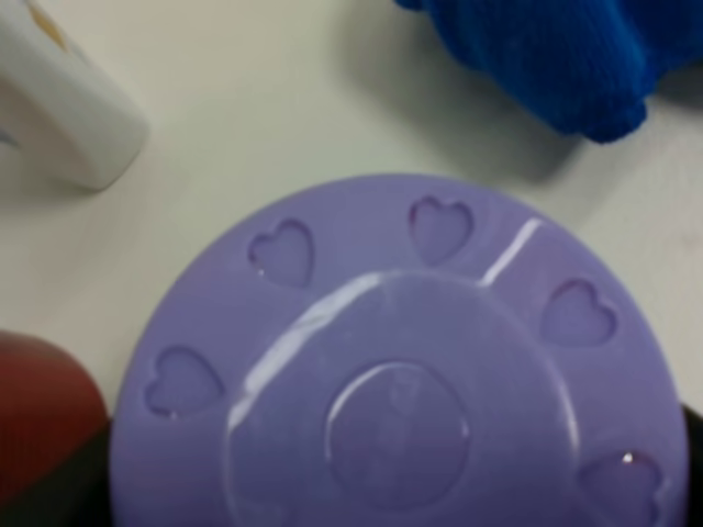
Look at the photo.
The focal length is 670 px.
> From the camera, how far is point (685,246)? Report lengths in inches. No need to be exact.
7 inches
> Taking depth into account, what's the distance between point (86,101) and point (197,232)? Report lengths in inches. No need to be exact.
2 inches
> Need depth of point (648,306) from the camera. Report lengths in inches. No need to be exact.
6 inches
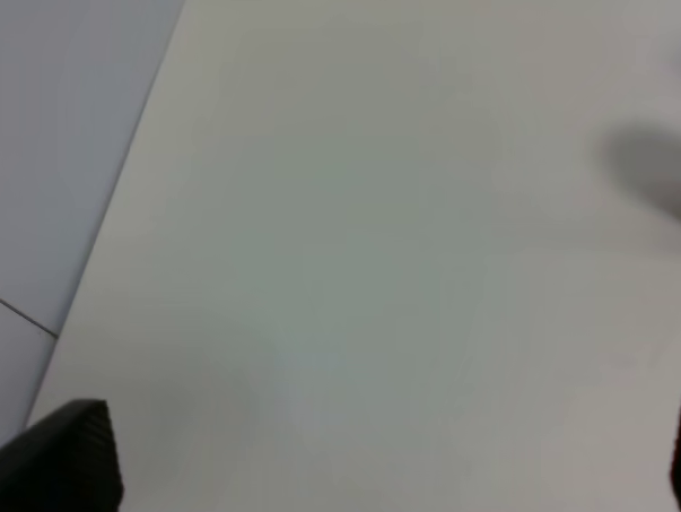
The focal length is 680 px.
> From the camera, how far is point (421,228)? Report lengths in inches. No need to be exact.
21 inches
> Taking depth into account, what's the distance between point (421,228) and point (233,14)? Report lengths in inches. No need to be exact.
12 inches
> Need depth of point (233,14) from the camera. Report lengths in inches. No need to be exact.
27 inches
